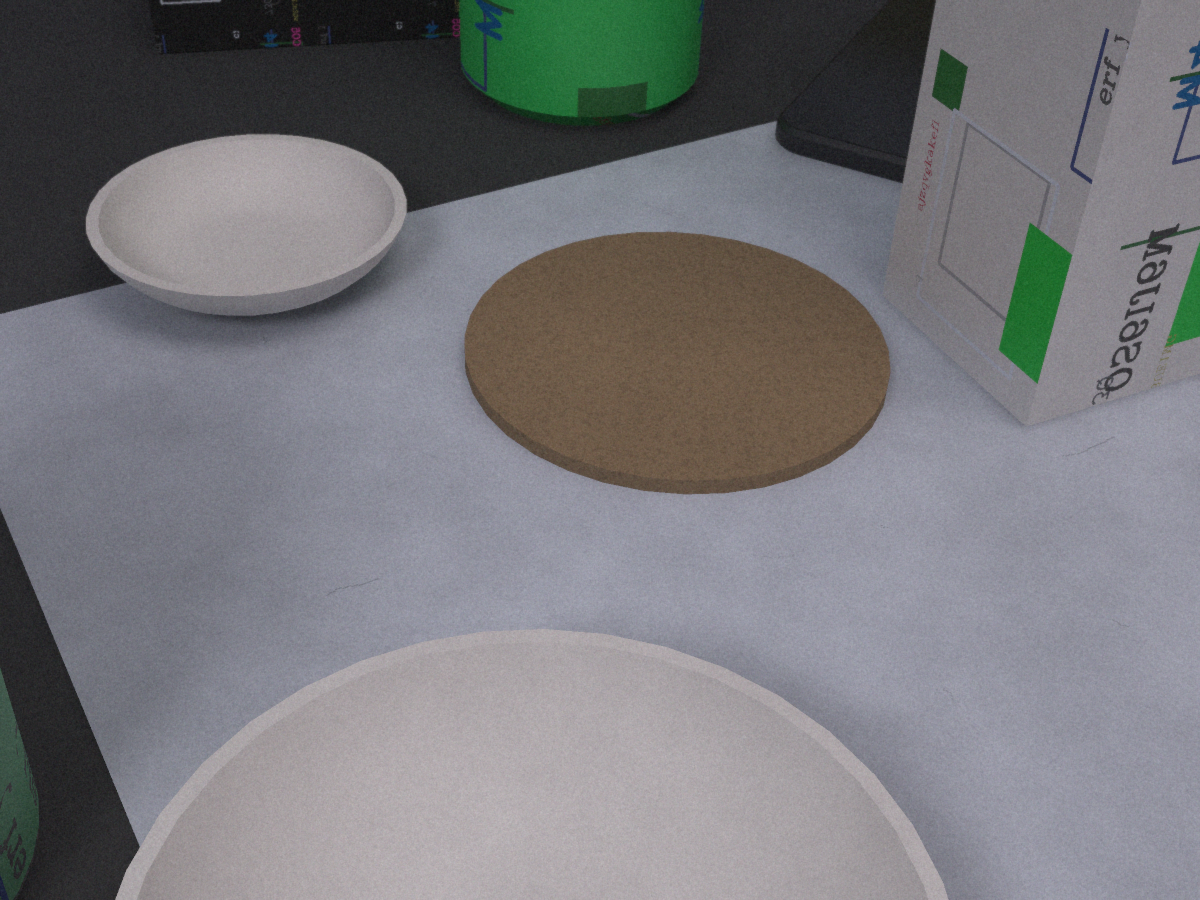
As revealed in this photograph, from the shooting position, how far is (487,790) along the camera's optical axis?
262 millimetres

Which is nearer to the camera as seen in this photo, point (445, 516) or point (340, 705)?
point (340, 705)

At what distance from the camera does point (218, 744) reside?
0.281 meters

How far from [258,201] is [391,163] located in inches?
1.86

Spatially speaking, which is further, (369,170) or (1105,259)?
(369,170)

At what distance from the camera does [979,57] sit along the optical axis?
344mm

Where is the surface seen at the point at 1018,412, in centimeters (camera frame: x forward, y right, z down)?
(36.4, 9.8, -0.9)

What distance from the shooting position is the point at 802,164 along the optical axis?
45.8 centimetres

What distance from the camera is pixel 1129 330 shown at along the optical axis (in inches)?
14.09

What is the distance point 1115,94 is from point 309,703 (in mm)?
196

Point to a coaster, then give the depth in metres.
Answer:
(676, 362), 0.372 metres

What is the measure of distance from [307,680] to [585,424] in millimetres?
92

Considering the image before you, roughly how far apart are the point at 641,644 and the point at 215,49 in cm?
32.0

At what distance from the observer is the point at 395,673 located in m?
0.256

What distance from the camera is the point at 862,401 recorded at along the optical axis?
362 millimetres

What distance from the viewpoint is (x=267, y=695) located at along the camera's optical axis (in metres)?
0.291

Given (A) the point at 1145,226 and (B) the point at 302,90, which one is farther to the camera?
(B) the point at 302,90

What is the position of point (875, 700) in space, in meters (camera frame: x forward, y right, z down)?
(0.296, 0.053, 0.048)
